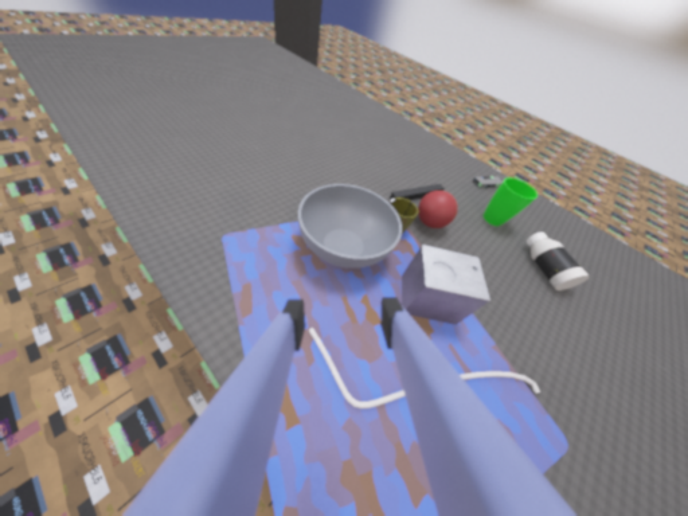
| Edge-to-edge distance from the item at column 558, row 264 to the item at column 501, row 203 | 48 mm |
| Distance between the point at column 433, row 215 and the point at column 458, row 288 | 169 mm |
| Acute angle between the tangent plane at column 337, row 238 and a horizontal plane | 0° |
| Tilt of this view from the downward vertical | 39° |
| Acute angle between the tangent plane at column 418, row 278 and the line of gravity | 1° |
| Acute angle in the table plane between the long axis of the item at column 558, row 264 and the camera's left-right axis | 81° |
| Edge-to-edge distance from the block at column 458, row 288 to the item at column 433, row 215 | 105 mm |
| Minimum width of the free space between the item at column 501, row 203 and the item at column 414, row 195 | 90 mm |
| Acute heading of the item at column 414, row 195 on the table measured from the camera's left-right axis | 26° |
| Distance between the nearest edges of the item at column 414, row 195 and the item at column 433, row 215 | 35 mm |
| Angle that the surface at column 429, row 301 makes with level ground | 90° |
